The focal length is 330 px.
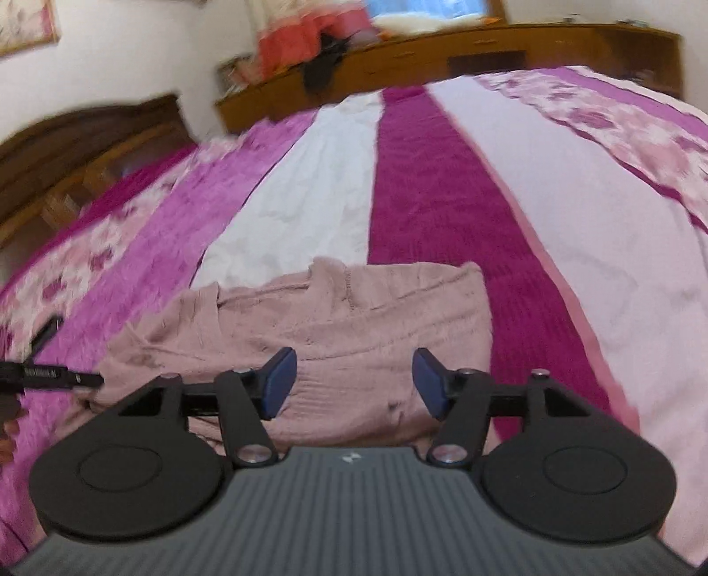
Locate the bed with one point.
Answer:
[442, 200]

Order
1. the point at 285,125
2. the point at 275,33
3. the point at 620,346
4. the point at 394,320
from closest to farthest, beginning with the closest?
the point at 620,346, the point at 394,320, the point at 285,125, the point at 275,33

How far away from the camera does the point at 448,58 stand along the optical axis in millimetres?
1850

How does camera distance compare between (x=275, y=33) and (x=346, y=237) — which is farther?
(x=275, y=33)

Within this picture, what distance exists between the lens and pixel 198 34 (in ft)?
6.532

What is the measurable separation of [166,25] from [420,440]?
2875mm

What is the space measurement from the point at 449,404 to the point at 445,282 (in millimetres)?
220

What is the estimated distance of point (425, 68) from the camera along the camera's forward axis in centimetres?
191.8

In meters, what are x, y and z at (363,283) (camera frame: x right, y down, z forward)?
(0.009, 0.003, 0.332)

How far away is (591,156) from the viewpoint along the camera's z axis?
384mm

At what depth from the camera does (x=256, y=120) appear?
229.9cm

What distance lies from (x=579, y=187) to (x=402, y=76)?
2081 mm

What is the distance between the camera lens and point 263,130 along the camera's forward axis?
1258 mm

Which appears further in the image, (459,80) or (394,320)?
(459,80)

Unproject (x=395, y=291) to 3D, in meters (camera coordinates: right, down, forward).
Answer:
(0.039, 0.010, 0.313)

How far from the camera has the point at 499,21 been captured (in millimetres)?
1662

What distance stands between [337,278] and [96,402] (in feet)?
1.037

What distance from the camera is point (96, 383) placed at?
0.838 feet
